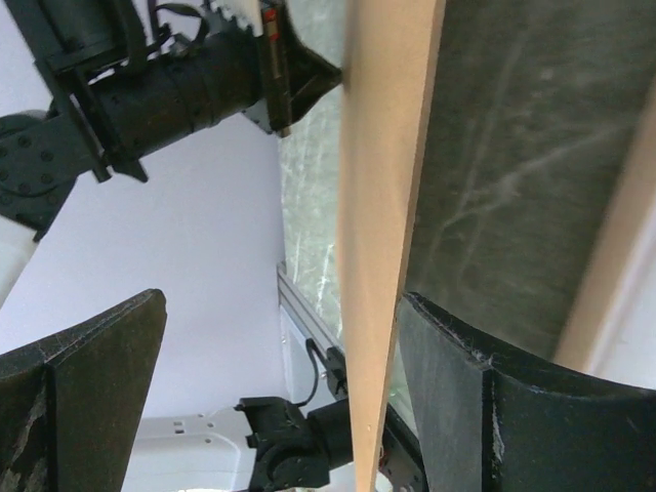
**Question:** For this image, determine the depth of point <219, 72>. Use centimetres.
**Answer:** 29.8 cm

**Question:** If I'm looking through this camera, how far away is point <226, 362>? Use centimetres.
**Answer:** 74.4 cm

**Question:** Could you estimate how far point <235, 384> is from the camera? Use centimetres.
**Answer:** 77.4 cm

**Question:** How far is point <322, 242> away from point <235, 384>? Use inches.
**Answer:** 15.1 in

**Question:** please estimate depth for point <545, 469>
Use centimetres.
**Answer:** 6.4 cm

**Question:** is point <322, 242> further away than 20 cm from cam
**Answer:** Yes

